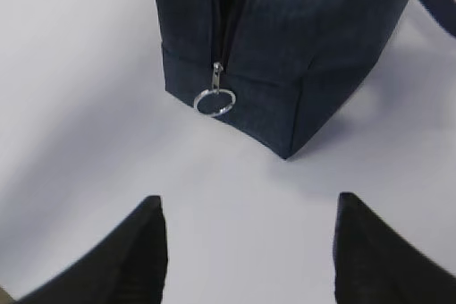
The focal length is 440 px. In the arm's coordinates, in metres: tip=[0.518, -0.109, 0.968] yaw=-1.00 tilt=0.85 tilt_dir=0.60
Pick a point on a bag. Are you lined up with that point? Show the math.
Bag: pixel (277, 22)
Where the gripper would land, going straight down: (250, 289)
Offset right in the picture ≈ 0.016 m
Offset up in the picture ≈ 0.117 m
Picture right, in the arm's axes = (cos(yaw), sin(yaw)) = (cos(-1.00), sin(-1.00)) = (0.540, -0.841)
Picture up, in the arm's axes = (-sin(yaw), cos(yaw)) = (0.841, 0.540)
Move = offset right · picture right + offset up · picture up = 0.016 · (0.540, -0.841) + 0.117 · (0.841, 0.540) = (0.107, 0.050) m
New position = tip + move = (0.518, -0.109) + (0.107, 0.050) = (0.625, -0.059) m
Distance to move = √(0.107² + 0.050²) = 0.118 m
Lined up (within 0.02 m)? 0.118 ≥ 0.02, so no
